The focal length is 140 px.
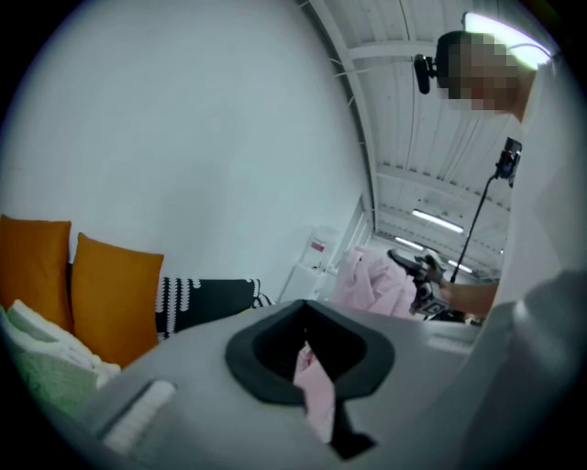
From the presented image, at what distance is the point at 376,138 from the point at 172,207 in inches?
104.29

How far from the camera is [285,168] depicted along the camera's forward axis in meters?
1.01

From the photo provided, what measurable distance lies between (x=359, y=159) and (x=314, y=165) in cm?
139.3

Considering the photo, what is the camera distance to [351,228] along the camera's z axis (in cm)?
365.9

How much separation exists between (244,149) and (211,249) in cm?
63.8

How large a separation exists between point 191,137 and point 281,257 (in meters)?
1.16

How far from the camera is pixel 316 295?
1553 mm

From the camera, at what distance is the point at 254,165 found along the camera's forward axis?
813 millimetres

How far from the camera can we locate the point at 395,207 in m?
3.60

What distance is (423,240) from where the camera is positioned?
444.6 cm

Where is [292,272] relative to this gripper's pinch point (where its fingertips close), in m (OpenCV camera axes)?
(-0.079, 0.399, 1.474)

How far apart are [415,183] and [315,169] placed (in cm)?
201.7

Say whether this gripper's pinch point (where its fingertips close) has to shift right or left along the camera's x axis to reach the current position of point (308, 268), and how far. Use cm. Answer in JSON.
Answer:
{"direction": "right", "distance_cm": 10.5}

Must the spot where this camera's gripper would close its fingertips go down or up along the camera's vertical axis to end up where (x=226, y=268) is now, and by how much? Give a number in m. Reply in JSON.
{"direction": "down", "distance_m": 0.192}

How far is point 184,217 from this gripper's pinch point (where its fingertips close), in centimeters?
78.4

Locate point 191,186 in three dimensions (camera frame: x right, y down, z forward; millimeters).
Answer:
(-540, -236, 579)

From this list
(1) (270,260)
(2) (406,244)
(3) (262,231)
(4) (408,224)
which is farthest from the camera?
(2) (406,244)

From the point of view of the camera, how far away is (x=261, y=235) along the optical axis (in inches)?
42.02

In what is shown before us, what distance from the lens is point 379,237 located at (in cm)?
593.7

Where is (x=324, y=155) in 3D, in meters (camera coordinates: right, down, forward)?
(0.271, -0.817, 1.327)

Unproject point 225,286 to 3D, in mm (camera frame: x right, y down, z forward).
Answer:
(-509, 372, 866)

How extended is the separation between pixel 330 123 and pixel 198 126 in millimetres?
1258

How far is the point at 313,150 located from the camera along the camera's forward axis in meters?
1.17

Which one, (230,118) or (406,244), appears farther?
(406,244)

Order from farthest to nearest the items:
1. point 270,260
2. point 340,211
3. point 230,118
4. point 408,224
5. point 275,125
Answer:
point 408,224
point 340,211
point 270,260
point 275,125
point 230,118

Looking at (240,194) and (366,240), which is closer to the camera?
(240,194)

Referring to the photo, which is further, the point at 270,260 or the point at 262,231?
the point at 270,260
